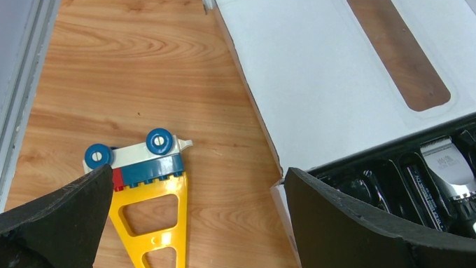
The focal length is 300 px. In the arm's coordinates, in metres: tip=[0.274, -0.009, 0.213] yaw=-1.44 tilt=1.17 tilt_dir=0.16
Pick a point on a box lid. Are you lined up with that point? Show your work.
Box lid: at (334, 110)
Going straight down, the gripper lands at: (212, 203)
Offset right in the image: about 0.123 m
Offset up in the image: about 0.085 m
Image right, in the arm's axes = (cos(yaw), sin(yaw)) = (cos(-1.44), sin(-1.44)) = (0.130, -0.991)
Image up, in the arm's axes = (-sin(yaw), cos(yaw)) = (0.991, 0.130)
Move = offset right * image right + offset up * image up = 0.123 * (0.130, -0.991) + 0.085 * (0.991, 0.130) = (0.100, -0.111) m
Target = tip + move = (0.274, -0.009) + (0.100, -0.111) = (0.374, -0.120) m
Length of the move = sqrt(0.100^2 + (-0.111)^2) = 0.149 m
Lined up (within 0.02 m)? 0.149 >= 0.02, so no
